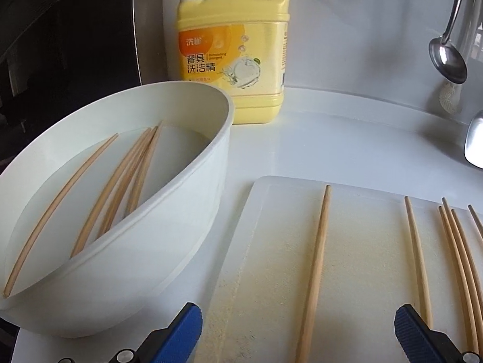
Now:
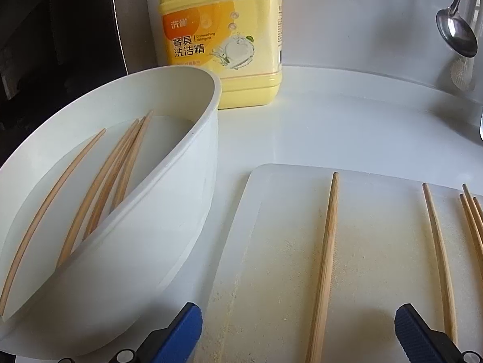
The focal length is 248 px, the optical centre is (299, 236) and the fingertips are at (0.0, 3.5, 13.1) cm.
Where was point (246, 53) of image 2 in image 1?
[253, 74]
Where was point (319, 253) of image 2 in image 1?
[312, 251]
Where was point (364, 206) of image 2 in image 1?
[351, 214]
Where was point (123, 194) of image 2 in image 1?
[139, 196]
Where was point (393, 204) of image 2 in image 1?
[377, 213]
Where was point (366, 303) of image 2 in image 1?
[351, 295]
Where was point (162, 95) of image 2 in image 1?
[174, 107]
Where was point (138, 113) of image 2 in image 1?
[150, 122]
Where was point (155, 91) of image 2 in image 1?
[167, 102]
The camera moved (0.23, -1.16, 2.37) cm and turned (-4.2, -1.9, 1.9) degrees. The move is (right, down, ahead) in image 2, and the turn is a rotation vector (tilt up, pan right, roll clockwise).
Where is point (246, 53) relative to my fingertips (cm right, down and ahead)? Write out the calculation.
Match in image 1: (253, 74)
Lens distortion: too large to triangulate
Estimated depth ≈ 21.0 cm
Right of the camera ≈ -5.7 cm
Down from the camera ≈ -19.7 cm
From the fingertips = (right, down, depth) - fingertips = (-5.7, -19.7, 21.0) - (0.0, 3.5, 13.1) = (-5.7, -23.2, 7.9) cm
Would the fingertips close on that exact spot? no
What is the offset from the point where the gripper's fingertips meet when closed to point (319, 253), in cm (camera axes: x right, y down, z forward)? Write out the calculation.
Match in image 1: (312, 251)
Lens distortion: small
With the camera's turn undone = (312, 251) rotated by (4.2, 1.9, -1.9) degrees = (320, 232)
Parallax in y = 232 - 253 = -21 px
Pixels from centre = 232 - 236 = -4 px
Depth = (focal length · move down - pixels from centre · move ahead) / parallax = (248 · (-1.16) - (-4) · 2.37) / (-21) = (-287.68 - (-9.48)) / (-21) = -278.2 / (-21) = 13.2 cm
Right of the camera = (x - centre x) · depth / focal length = (319 - 299) · 13.2 / 248 = 1.1 cm
Down from the camera = (y - centre y) · depth / focal length = (253 - 236) · 13.2 / 248 = 0.9 cm
From the fingertips = (right, down, depth) - fingertips = (1.1, 0.9, 13.2) - (0.0, 3.5, 13.1) = (1.1, -2.6, 0.1) cm
Would the fingertips close on that exact spot? no
